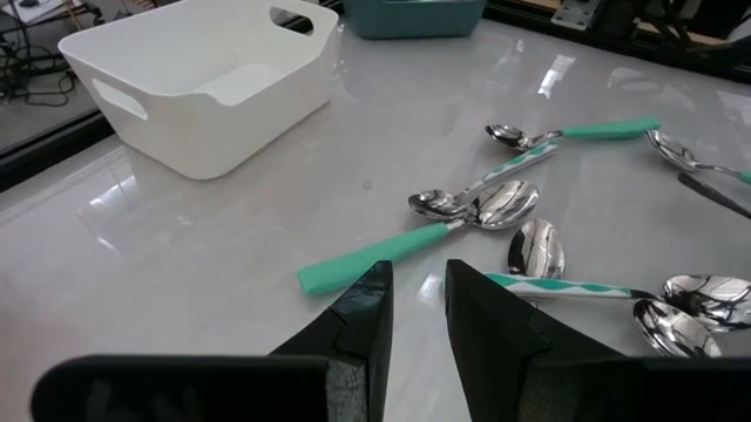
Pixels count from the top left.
(1) How much more must the gripper move forward for its fingers to be level with the mint-green-handled spoon seen at (x=411, y=235)? (Unit: meters)
Solution: 0.150 m.
